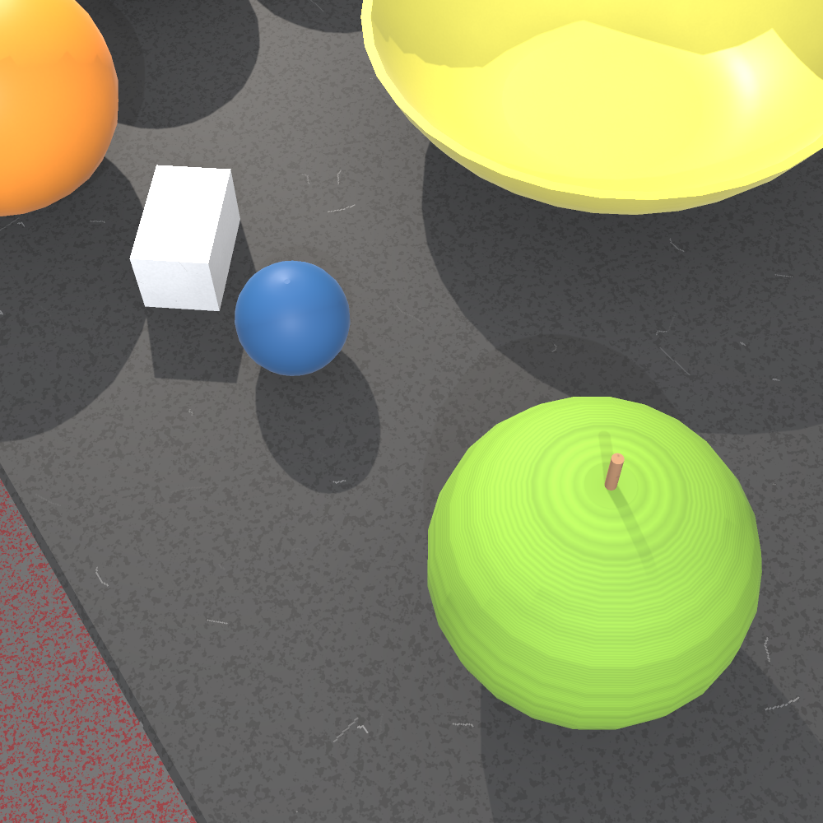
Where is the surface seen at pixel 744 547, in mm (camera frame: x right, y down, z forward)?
(68, 28, 237)

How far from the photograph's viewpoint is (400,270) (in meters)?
0.350

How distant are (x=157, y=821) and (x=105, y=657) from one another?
873mm

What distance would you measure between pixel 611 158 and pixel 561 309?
61 mm

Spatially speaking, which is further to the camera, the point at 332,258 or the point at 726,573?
the point at 332,258

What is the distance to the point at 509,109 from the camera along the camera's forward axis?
0.383 meters

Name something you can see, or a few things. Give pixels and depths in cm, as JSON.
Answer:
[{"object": "bowl", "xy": [608, 93], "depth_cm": 38.6}]

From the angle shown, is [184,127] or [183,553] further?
[184,127]

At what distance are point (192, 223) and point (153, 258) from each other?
0.053 ft

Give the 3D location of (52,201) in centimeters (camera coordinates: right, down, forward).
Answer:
(-10.7, -6.3, 34.7)

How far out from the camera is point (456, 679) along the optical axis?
0.919 ft

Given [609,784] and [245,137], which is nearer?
[609,784]

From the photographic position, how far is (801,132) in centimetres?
34.9

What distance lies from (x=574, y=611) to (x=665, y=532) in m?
0.024

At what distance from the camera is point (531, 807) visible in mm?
263

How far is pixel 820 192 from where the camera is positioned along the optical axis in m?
0.366

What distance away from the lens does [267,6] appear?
16.48 inches

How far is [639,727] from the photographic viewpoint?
273 millimetres
